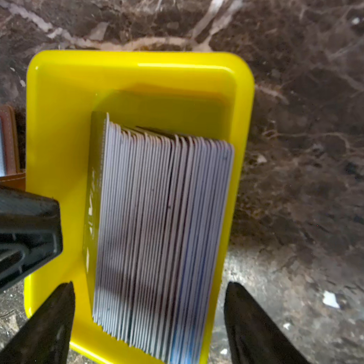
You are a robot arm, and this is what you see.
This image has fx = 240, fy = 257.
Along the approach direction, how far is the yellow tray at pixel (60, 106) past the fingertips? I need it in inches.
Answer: approximately 2.2 inches
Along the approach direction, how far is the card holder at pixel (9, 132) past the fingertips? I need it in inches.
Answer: approximately 3.7 inches
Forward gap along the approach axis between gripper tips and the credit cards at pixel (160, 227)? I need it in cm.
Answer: approximately 0.7 centimeters
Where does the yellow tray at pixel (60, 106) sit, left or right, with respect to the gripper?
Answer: left
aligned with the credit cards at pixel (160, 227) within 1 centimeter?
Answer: nope
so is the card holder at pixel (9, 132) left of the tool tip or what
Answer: yep
